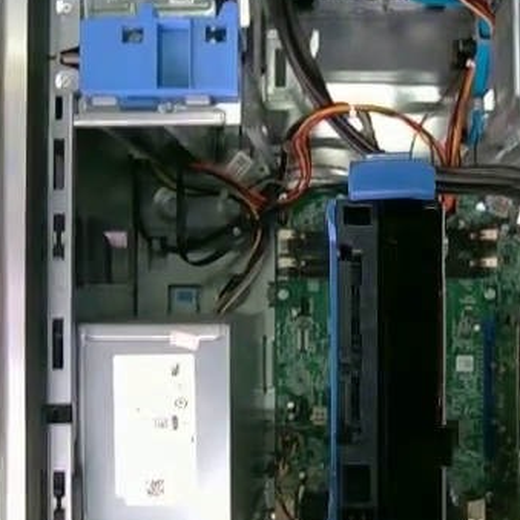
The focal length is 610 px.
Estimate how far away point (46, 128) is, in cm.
30.7
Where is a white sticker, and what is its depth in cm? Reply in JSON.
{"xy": [155, 448], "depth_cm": 31.7}
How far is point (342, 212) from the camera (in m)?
0.128
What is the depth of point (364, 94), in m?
0.477
